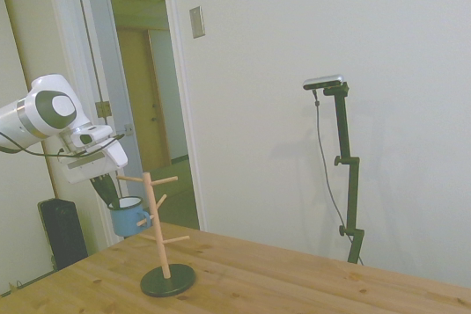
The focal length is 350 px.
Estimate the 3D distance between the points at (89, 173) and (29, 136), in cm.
17.0
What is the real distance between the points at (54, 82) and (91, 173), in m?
0.225
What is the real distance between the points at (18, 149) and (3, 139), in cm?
4.2
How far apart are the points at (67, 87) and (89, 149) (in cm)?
15.0
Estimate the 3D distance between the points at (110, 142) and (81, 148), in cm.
7.7
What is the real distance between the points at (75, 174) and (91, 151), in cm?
10.4
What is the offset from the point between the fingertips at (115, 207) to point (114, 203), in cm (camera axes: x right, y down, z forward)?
0.0, -1.0, -1.6
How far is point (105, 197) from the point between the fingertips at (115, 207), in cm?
3.8
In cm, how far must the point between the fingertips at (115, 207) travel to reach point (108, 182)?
7.1
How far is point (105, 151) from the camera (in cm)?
80.1
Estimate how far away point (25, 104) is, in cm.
70.2
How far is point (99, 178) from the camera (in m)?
0.865
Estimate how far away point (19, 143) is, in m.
0.744
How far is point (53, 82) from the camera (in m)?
0.772
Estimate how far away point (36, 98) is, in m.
0.700
